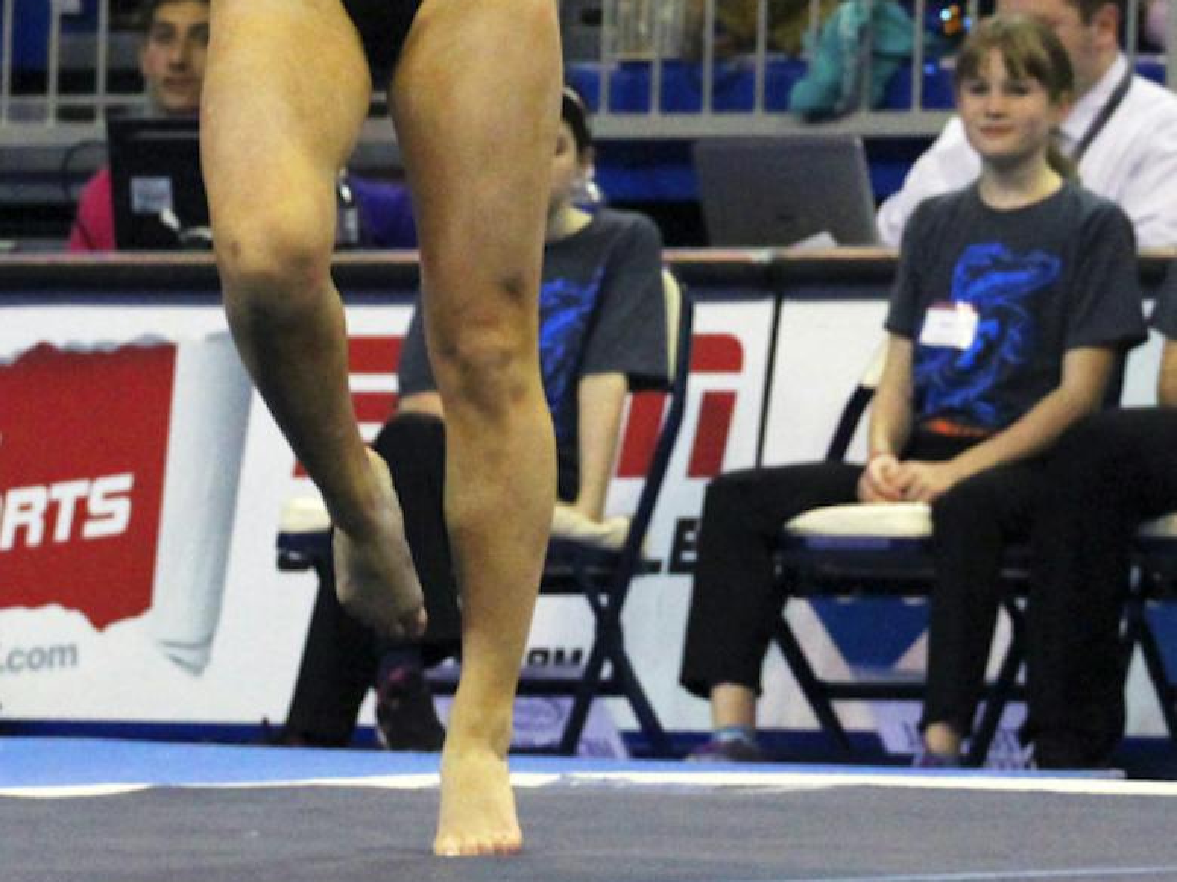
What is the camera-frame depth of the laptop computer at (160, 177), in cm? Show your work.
Opposite edges: (159, 118), (159, 252)
Real size across the view ≈ 27.5 cm
Apparent size = 252 − 118 = 134 px
Focal length ≈ 8510 px
Depth = focal length × real size / apparent size = 8510 × 27.5 / 134 = 1746.5 cm
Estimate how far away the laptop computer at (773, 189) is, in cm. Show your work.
Opposite edges: (696, 192), (872, 189)
Real size across the view ≈ 36.4 cm
Apparent size = √((872 − 696)² + (192 − 189)²) = 176 px
Depth = focal length × real size / apparent size = 8510 × 36.4 / 176 = 1760.0 cm
